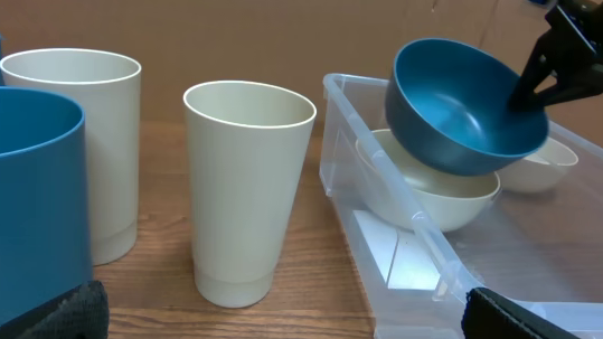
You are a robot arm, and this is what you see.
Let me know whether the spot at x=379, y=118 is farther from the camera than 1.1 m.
Nope.
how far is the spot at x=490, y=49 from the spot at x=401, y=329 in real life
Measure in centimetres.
50.1 cm.
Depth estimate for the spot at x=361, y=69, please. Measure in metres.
0.591 m.
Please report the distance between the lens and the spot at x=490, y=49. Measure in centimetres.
60.0 cm.
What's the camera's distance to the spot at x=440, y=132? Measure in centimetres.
33.2 cm.
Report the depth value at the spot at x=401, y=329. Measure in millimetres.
294 mm.
